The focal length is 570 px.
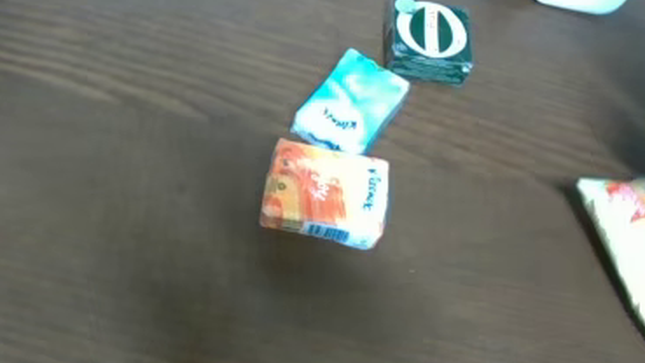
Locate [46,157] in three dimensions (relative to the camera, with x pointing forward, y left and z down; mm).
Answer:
(349, 171, -14)

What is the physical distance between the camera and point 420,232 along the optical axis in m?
0.377

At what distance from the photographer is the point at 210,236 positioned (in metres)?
0.346

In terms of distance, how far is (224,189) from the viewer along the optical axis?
36.3 centimetres

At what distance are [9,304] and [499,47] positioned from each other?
40.5 cm

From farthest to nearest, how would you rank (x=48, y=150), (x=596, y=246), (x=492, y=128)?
1. (x=492, y=128)
2. (x=596, y=246)
3. (x=48, y=150)

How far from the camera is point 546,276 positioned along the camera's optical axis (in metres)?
0.380

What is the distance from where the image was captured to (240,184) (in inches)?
14.48

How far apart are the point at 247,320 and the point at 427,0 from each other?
317 millimetres

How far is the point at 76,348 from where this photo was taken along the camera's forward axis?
298mm

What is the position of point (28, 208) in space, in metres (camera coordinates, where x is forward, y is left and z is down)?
(0.331, 0.173, 0.016)

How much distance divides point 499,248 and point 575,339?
7.5 cm

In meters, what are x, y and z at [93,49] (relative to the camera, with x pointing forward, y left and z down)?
(0.397, 0.160, -0.092)

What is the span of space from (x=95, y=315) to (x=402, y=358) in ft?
0.583

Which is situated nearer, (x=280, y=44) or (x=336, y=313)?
(x=336, y=313)

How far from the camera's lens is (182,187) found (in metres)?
0.358

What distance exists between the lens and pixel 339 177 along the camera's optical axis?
1.151 ft

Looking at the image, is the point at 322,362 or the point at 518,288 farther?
the point at 518,288

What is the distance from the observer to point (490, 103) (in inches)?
17.63

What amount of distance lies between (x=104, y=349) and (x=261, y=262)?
101 mm

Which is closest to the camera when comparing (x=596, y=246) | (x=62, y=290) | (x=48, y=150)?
(x=62, y=290)

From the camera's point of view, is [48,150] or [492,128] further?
[492,128]

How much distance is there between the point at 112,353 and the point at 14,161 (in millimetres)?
136
